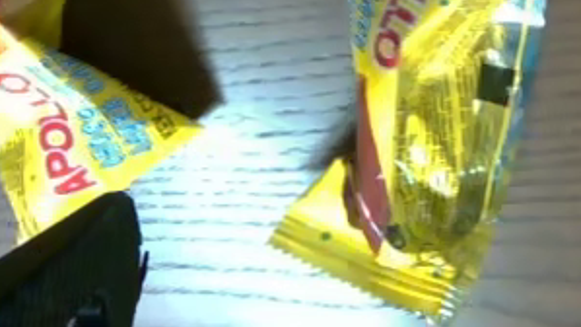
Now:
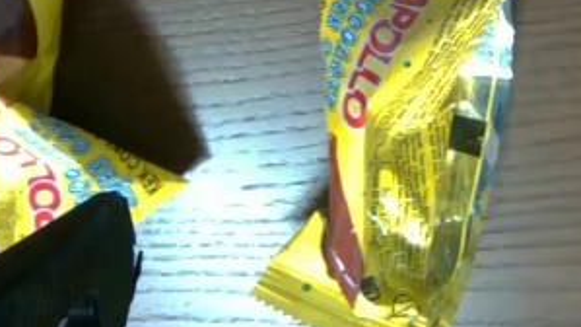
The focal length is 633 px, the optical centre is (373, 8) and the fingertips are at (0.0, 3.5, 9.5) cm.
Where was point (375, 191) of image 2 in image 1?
[401, 137]
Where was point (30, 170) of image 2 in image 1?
[40, 109]
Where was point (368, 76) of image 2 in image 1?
[402, 15]
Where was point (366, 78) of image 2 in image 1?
[399, 17]
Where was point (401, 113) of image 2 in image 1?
[431, 57]
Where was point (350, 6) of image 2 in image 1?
out of view
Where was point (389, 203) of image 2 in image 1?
[415, 151]
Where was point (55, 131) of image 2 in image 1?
[67, 68]
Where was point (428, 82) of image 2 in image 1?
[461, 25]
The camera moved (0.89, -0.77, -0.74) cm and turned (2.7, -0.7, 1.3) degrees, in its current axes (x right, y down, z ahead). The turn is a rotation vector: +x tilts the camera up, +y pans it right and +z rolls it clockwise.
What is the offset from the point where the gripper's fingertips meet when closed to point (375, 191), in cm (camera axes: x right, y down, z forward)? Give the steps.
Same point in image 1: (401, 137)
Lens distortion: small
With the camera's turn undone = (401, 137) rotated by (-2.7, 0.7, -1.3) degrees = (412, 168)
Disparity in x = 412 - 375 = 37 px
Pixels from centre = 412 - 373 = 39 px
Depth = (focal length × move right - pixels from centre × move ahead) / disparity = (633 × 0.89 - 39 × (-0.74)) / 37 = (563.37 - (-28.86)) / 37 = 592.23 / 37 = 16.0 cm
Right of the camera = (x - centre x) × depth / focal length = (375 - 373) × 16.0 / 633 = 0.1 cm
Down from the camera = (y - centre y) × depth / focal length = (191 - 8) × 16.0 / 633 = 4.6 cm
Offset = (right, down, depth) - fingertips = (0.1, 4.6, 16.0) - (0.0, 3.5, 9.5) = (0.1, 1.1, 6.5) cm
Between the fingers? no
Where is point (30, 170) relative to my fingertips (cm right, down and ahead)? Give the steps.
Same point in image 1: (40, 109)
Lens distortion: small
With the camera's turn undone = (40, 109) rotated by (-2.7, 0.7, -1.3) degrees = (50, 147)
Disparity in y = 147 - 170 = -23 px
Pixels from centre = 147 - 8 = 139 px
Depth = (focal length × move down - pixels from centre × move ahead) / disparity = (633 × (-0.77) - 139 × (-0.74)) / (-23) = (-487.41 - (-102.86)) / (-23) = -384.55 / (-23) = 16.7 cm
Right of the camera = (x - centre x) × depth / focal length = (30 - 373) × 16.7 / 633 = -9.0 cm
Down from the camera = (y - centre y) × depth / focal length = (170 - 8) × 16.7 / 633 = 4.3 cm
Offset = (right, down, depth) - fingertips = (-9.0, 4.3, 16.7) - (0.0, 3.5, 9.5) = (-9.0, 0.8, 7.2) cm
Between the fingers? no
